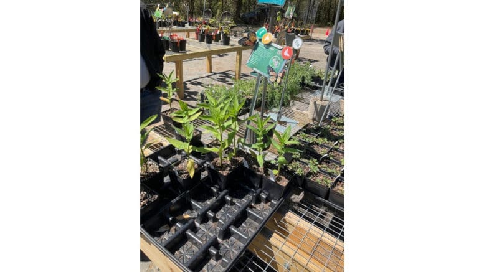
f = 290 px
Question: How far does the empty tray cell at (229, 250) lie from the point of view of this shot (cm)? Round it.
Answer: approximately 86 centimetres

